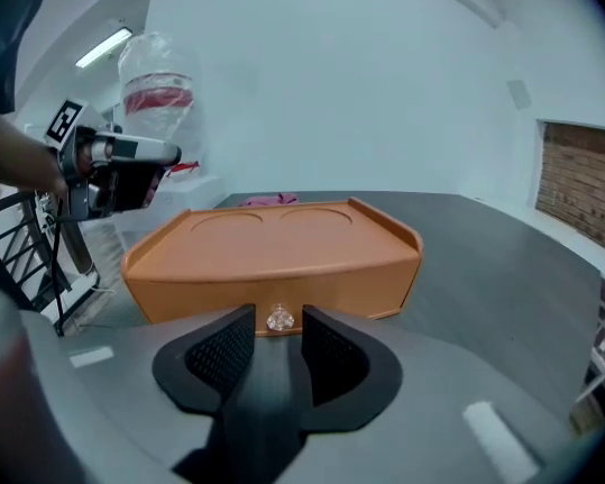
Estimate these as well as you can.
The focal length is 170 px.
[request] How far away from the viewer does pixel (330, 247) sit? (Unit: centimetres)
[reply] 13.8 cm
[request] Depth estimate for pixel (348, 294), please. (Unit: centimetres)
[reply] 13.1 cm
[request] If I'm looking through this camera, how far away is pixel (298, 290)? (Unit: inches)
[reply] 4.7 in
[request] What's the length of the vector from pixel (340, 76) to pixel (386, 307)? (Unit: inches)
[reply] 30.0 in
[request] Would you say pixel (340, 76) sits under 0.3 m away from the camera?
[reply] no
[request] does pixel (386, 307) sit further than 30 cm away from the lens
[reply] no
